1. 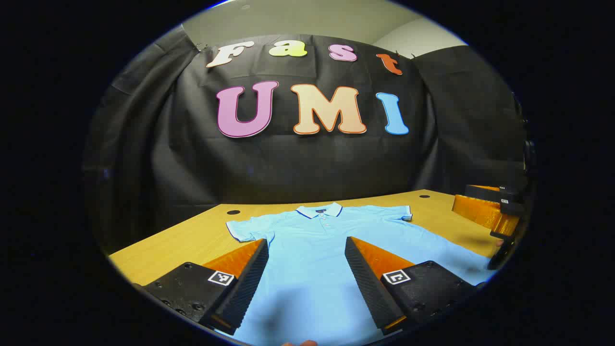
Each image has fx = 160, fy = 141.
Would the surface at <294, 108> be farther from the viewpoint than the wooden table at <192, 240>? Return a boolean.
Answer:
True
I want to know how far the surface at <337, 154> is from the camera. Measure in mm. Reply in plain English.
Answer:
Around 649 mm.
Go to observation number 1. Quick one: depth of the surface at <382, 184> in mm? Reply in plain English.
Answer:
The depth is 671 mm.
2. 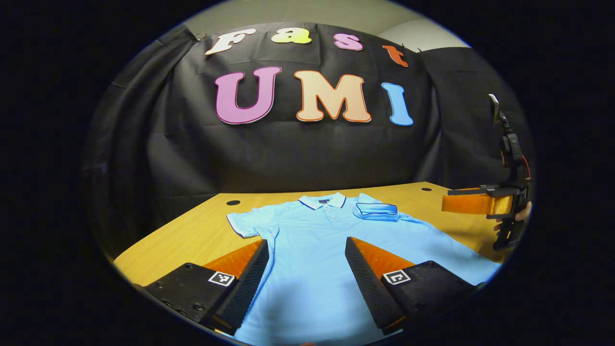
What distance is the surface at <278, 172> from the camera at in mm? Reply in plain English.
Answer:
About 628 mm from the camera.
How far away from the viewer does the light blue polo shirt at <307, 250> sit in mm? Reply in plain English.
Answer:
Estimated at 234 mm.
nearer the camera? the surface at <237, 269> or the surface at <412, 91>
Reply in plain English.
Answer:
the surface at <237, 269>
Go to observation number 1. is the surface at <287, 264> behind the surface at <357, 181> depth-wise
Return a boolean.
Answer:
False
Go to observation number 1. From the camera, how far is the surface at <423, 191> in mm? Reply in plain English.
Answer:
It's 590 mm away.
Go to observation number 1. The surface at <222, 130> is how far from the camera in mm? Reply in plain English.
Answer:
I'd say 601 mm.
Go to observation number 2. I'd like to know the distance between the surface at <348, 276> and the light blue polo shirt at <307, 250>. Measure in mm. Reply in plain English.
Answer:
Around 91 mm.
